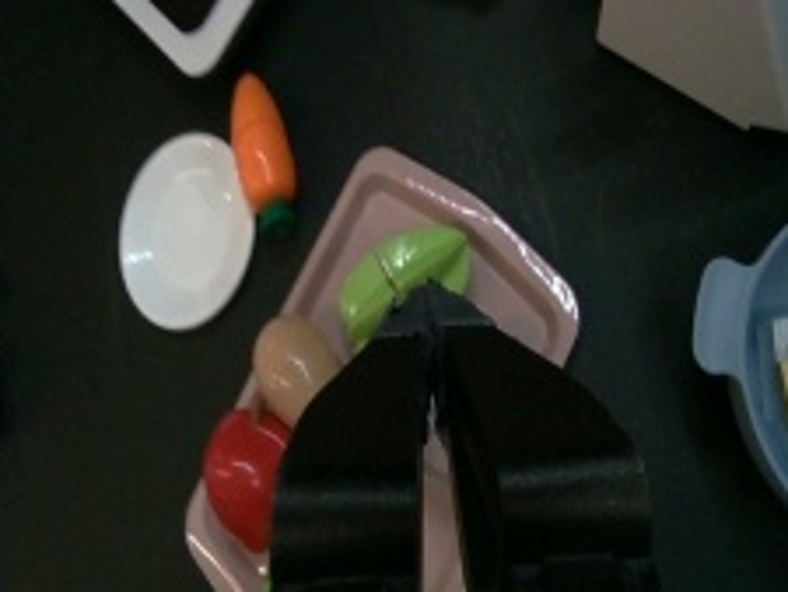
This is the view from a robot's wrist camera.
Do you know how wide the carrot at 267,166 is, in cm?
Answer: 3.0 cm.
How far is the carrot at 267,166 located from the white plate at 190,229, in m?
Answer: 0.077 m.
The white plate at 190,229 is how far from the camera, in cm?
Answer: 37.3 cm.
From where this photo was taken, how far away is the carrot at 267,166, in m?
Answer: 0.337 m.
